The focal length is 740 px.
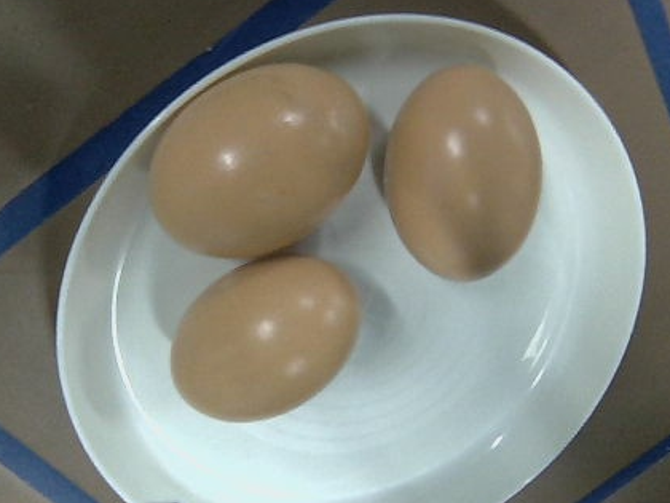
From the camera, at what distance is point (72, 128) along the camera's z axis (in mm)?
193

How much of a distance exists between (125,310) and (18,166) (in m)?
0.05

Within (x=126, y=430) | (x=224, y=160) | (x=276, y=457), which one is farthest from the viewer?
(x=276, y=457)

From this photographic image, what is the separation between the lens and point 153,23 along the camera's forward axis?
189 mm

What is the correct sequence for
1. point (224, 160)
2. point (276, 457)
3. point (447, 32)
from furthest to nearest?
point (276, 457) → point (447, 32) → point (224, 160)

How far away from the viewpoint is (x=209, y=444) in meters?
0.23

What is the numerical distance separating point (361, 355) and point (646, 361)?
12.2cm

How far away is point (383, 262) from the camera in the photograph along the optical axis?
22.9 cm

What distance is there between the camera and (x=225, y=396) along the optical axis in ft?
0.65

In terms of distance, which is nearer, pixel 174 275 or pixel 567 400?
pixel 174 275

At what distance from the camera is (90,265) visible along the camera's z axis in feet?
0.63

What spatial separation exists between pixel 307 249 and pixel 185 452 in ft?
0.25

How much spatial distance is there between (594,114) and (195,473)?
16.4 cm

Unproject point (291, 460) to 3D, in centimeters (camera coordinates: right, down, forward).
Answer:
(-1.5, 7.1, 24.8)

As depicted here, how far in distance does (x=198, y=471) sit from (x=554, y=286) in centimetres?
13.4

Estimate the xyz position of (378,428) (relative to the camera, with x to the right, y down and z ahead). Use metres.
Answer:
(0.015, 0.062, 0.254)

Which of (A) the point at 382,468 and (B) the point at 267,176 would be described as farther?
(A) the point at 382,468

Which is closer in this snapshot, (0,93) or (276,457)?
(0,93)

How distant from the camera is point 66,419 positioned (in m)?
0.23

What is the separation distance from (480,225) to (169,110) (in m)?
0.09

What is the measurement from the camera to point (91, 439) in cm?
20.9

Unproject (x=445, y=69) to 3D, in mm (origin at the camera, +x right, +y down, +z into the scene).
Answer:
(30, -49, 200)

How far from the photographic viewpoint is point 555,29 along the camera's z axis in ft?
0.72
